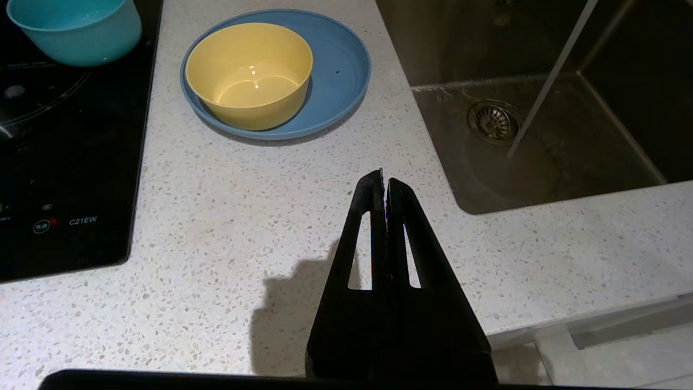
the dishes near (249, 73) camera distance (cm): 37.6
point-to-point distance point (452, 231)–the dishes near (249, 73) (cm): 26.4
point (156, 34) depth beyond point (452, 231) (cm): 10.5
